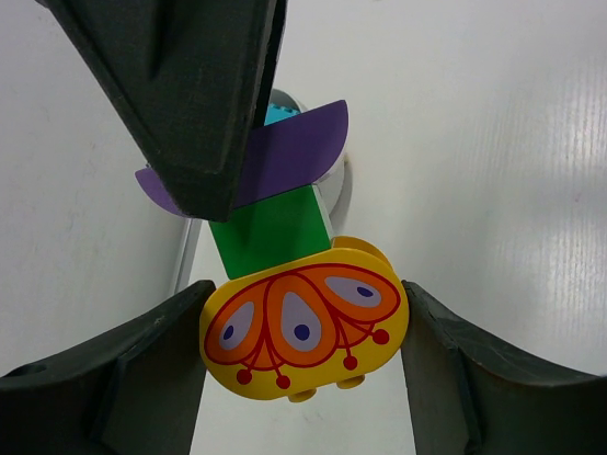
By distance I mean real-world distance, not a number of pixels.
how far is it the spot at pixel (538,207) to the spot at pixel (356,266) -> It's about 28.9 cm.
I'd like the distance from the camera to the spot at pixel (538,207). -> The spot at pixel (538,207) sits about 34.3 cm away.
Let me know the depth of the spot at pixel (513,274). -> It's 34.0 cm away.
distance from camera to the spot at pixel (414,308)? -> 11.9 cm from the camera.
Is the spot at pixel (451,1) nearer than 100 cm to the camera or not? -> yep
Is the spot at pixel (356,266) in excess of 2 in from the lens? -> yep
